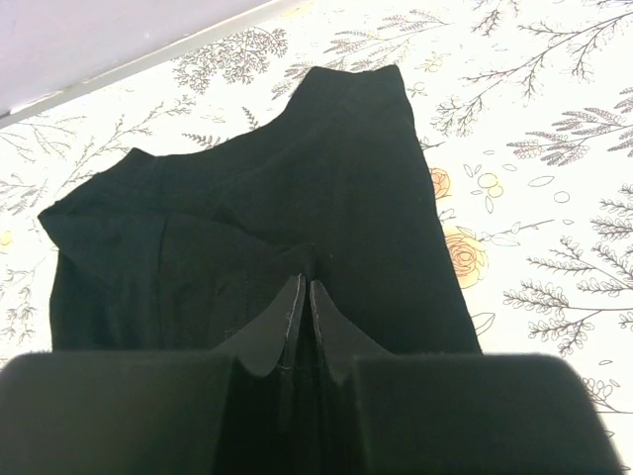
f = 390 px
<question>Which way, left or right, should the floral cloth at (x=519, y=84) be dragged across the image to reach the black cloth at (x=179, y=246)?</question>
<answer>left</answer>
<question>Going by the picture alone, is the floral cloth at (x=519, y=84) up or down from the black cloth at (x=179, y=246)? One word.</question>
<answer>up</answer>
